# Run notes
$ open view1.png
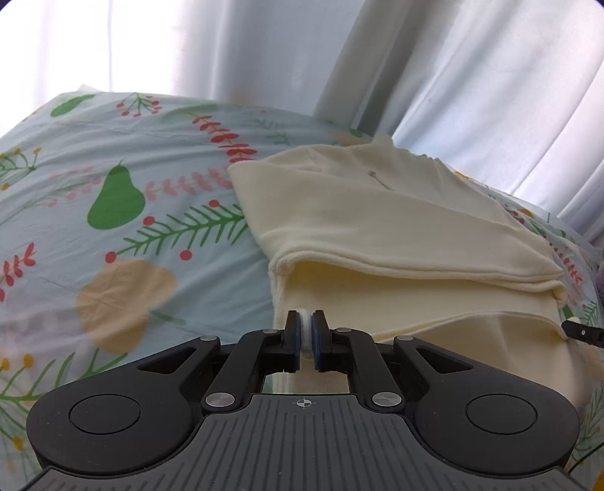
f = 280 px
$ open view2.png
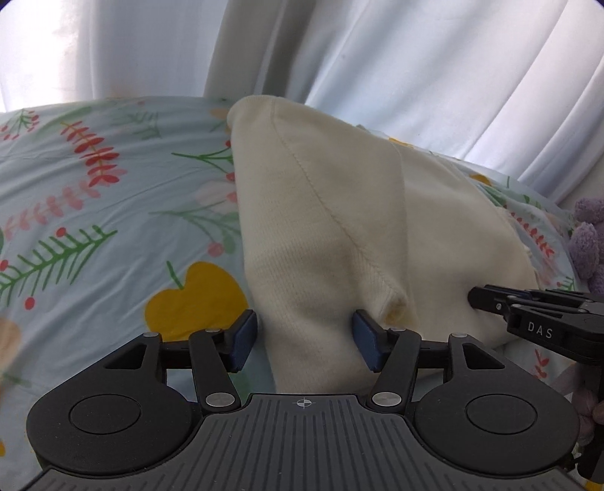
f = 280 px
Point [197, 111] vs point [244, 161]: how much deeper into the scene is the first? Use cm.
Around 9.0 cm.
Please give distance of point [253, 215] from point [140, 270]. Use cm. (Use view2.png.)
Around 8.4 cm.
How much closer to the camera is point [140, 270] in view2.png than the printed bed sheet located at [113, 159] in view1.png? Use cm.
8.4 cm.
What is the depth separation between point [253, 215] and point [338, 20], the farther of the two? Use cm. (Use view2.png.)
Around 10.1 cm.
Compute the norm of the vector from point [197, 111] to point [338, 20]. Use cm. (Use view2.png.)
Around 21.1 cm.
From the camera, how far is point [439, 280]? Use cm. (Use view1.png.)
Around 23.7 cm.
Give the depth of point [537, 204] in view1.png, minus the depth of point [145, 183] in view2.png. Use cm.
29.4 cm.
